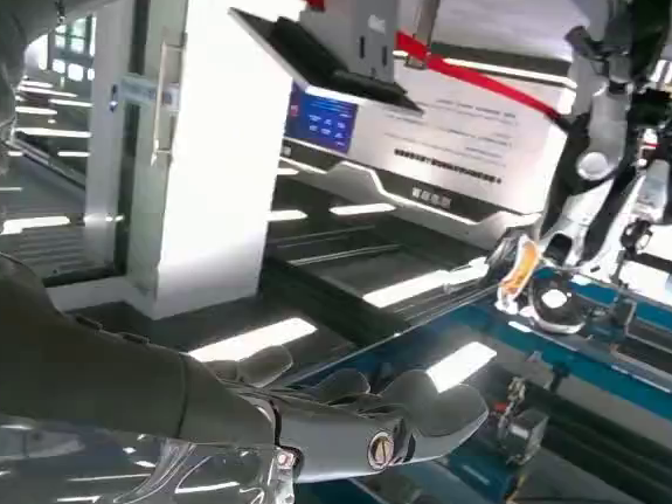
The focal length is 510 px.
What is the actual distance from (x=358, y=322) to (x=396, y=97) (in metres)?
3.017

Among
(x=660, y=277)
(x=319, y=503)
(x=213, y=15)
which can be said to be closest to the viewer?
(x=319, y=503)

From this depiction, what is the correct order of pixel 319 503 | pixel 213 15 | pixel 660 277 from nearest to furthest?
pixel 319 503, pixel 213 15, pixel 660 277

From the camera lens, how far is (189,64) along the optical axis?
10.034ft

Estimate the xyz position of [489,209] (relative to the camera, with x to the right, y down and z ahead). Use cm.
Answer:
(226.7, -62.2, 744.2)

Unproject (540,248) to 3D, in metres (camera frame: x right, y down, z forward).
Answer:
(0.673, -0.011, 1.646)

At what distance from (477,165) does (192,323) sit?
16.947 ft

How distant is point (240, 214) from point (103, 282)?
109.2 cm

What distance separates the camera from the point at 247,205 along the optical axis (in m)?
3.904

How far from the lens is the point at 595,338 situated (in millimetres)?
3973

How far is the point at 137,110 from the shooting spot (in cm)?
356.5

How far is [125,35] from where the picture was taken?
11.265ft

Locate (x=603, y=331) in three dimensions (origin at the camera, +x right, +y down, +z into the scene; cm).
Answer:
(208.6, 62.1, 387.1)

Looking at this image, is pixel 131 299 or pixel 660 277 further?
pixel 660 277

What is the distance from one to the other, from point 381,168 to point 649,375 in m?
5.378

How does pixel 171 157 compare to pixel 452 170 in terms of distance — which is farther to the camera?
pixel 452 170

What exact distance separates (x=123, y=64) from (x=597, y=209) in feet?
10.565

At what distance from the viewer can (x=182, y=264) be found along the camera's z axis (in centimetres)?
359.5

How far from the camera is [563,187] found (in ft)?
5.228

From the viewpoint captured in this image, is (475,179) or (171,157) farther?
(475,179)

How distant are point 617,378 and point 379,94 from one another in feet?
11.700

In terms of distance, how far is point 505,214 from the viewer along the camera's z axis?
24.012ft

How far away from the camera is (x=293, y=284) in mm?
4648
